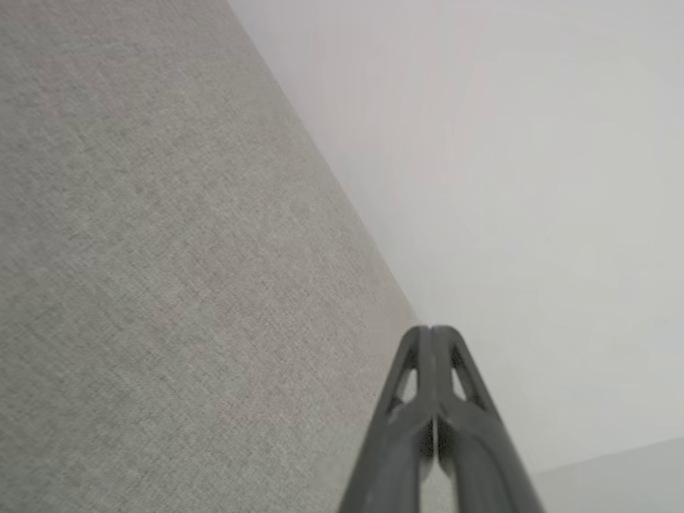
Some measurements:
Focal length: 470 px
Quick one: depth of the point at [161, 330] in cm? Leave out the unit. 21.1
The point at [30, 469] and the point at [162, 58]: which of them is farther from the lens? point at [162, 58]
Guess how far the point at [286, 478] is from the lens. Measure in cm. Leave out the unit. 23.2
